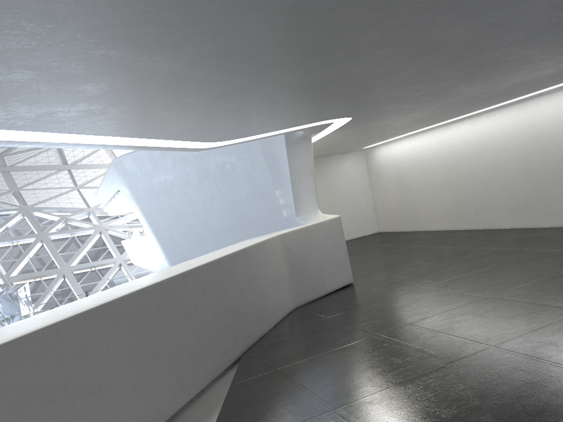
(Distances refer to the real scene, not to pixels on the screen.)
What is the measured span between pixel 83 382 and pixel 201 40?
141 inches

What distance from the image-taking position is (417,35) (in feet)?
18.2

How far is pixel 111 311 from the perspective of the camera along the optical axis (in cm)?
555

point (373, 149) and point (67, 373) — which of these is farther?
point (373, 149)

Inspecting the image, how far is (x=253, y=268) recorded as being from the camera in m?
9.13

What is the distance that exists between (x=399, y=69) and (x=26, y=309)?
124 ft

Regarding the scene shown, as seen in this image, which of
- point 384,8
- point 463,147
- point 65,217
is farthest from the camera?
point 65,217

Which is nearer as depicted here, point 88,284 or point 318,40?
point 318,40

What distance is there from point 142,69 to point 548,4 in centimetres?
442

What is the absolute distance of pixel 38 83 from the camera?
419cm

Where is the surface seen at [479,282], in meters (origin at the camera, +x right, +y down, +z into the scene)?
(3.92, 1.42, 9.68)

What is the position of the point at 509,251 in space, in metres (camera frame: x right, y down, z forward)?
(5.65, 1.01, 12.05)

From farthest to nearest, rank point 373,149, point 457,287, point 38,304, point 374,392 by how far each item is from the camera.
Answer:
1. point 38,304
2. point 373,149
3. point 457,287
4. point 374,392

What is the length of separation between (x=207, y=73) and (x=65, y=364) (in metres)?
3.25

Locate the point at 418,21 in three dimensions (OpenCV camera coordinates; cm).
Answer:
(141, -195, 501)

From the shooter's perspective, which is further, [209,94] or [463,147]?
[463,147]

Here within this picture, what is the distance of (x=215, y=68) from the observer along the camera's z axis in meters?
4.90

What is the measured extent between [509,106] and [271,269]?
9.74 metres

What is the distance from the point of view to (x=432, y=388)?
5.45 metres

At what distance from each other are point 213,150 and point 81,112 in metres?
12.7

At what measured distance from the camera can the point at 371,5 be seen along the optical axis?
13.8 feet

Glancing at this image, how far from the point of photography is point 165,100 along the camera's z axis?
565 centimetres

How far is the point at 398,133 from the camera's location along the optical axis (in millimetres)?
17481
